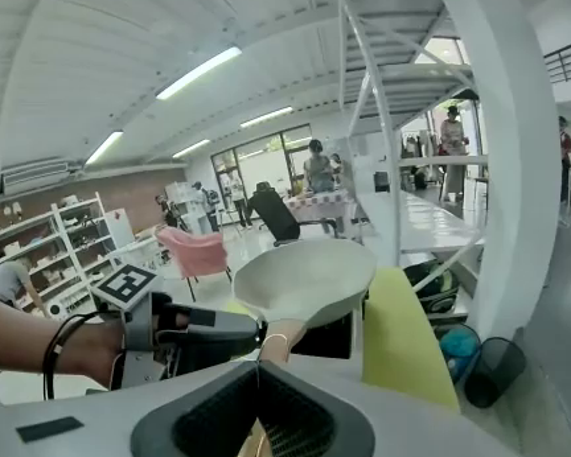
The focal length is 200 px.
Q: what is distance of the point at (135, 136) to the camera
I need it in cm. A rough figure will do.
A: ~361 cm
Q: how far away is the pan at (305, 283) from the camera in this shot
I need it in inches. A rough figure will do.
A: ~19 in
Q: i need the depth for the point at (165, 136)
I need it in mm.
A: ~4380 mm
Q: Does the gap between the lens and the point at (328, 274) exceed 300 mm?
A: yep
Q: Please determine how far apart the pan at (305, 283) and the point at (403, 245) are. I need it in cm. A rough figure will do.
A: ~73 cm
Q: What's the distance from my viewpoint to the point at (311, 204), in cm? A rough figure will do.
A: ~244 cm
